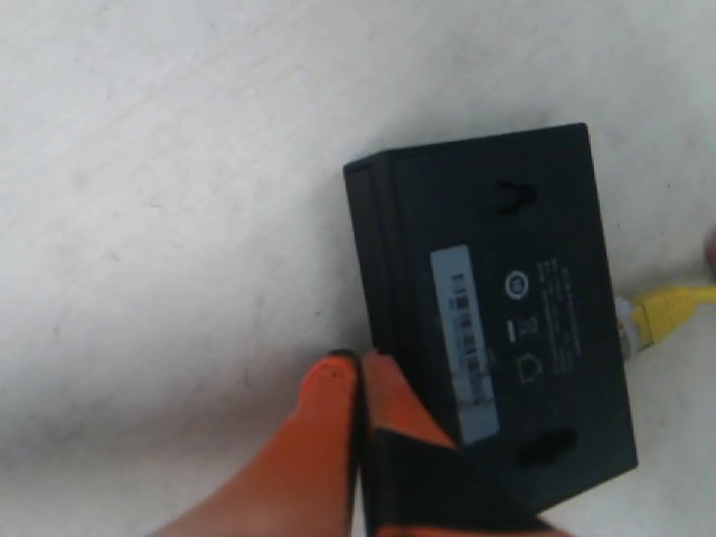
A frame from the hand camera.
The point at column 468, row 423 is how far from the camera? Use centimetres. 11.1 centimetres
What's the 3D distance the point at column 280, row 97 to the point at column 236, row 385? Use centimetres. 6.4 centimetres
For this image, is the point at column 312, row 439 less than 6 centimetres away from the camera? No
